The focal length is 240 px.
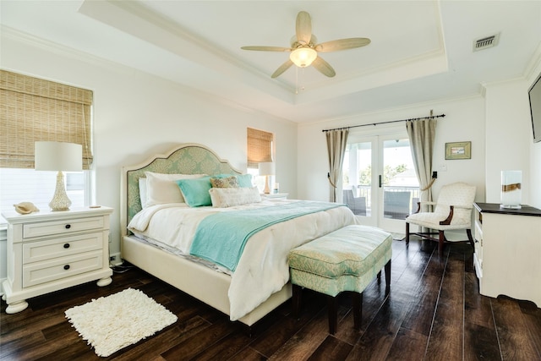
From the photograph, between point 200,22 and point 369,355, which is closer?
point 369,355

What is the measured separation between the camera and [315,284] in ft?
5.96

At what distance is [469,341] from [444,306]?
1.56ft

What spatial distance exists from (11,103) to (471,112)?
6.27 m

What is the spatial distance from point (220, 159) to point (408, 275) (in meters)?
3.23

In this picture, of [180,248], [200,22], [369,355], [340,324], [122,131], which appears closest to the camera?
[369,355]

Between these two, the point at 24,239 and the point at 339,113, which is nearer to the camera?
the point at 24,239

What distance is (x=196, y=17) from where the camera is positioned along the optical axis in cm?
256

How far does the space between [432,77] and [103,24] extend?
400 centimetres

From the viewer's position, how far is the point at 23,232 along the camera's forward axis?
2.05m

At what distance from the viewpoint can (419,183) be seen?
454 cm

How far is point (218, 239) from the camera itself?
1933 millimetres

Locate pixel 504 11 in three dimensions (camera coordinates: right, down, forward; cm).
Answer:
(202, -146, 209)

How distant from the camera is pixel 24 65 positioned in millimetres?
2424

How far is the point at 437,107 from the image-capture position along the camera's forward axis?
4.41 metres

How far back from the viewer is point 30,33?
240 cm

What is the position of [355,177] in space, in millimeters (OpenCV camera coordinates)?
(1908, -57, 5422)

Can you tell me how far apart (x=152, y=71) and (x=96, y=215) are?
200 centimetres

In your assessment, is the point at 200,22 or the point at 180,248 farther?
the point at 200,22

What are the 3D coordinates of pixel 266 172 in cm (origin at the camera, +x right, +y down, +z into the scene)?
(-8, -17, 482)

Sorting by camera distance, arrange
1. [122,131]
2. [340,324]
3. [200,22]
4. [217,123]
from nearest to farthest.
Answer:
[340,324] < [200,22] < [122,131] < [217,123]

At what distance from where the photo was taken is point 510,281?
7.29 ft

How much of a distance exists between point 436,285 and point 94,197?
3.97 metres
